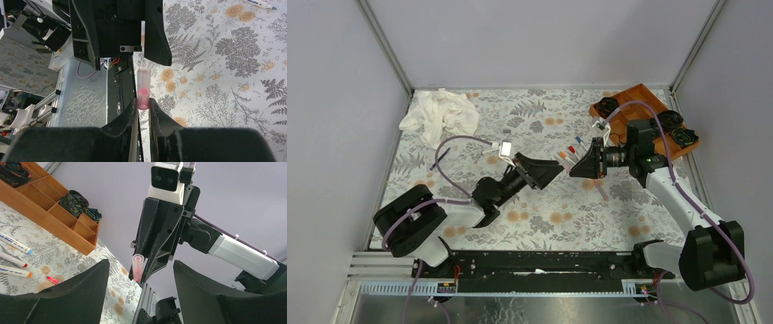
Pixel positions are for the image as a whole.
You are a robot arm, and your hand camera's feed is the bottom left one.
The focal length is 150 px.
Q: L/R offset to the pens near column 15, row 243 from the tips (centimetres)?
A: 28 cm left.
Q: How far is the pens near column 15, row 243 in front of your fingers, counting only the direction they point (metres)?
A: Estimated 0.12 m.
